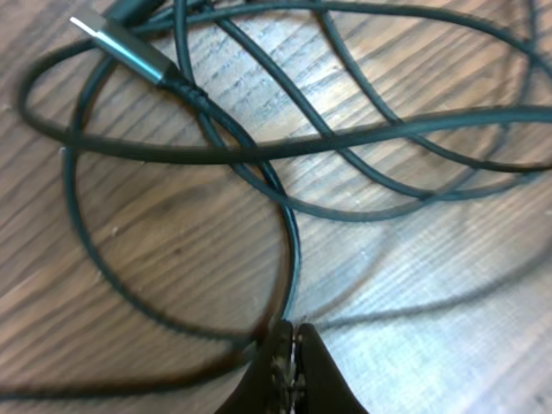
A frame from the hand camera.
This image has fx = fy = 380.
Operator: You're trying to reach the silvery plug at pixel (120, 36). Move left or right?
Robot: left
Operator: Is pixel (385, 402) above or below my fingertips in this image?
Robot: below
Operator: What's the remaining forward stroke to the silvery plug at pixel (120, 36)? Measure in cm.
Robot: 7.2
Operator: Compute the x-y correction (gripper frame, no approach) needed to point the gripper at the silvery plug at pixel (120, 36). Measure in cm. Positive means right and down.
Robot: -6.2, -6.9
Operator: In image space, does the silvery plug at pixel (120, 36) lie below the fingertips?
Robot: no
